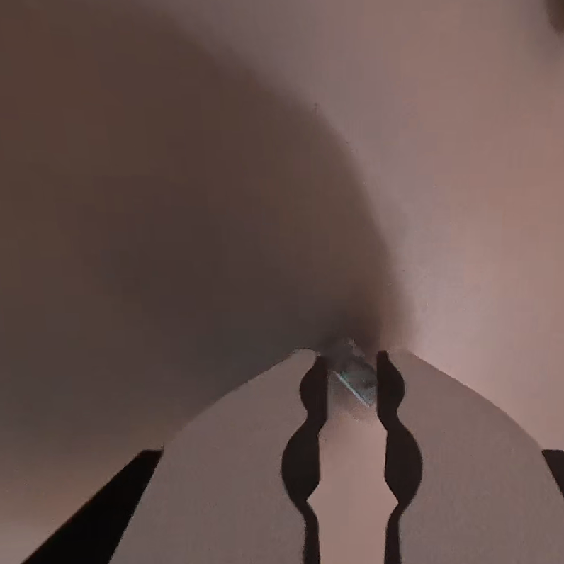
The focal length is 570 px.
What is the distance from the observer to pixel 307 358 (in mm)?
120

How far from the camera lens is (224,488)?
8.5 centimetres

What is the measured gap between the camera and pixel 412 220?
138 millimetres

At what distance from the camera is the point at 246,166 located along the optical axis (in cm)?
13.2

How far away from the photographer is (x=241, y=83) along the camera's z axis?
0.127m

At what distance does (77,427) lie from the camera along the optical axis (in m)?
0.148

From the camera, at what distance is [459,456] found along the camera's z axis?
0.087 meters

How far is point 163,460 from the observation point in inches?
3.62
